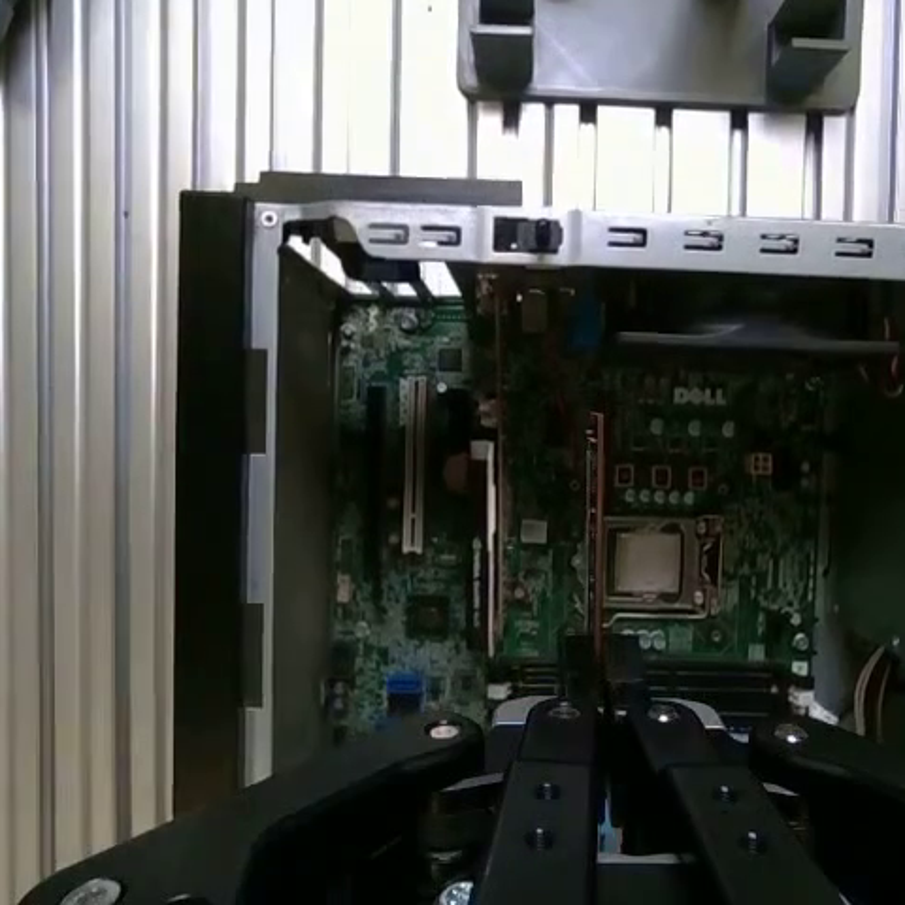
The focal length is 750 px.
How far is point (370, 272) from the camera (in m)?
0.25
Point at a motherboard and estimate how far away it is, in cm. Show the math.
Location: (547, 481)
Edge pixels: (338, 502), (821, 522)
Span in pixels = sqrt((821 - 338)^2 + (522 - 502)^2) = 483 px
True span: about 24.5 cm
Distance from the camera = focal length * true span / span in pixels = 750 * 24.5 / 483 = 38.0 cm
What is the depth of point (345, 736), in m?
0.38
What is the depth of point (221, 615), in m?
0.22
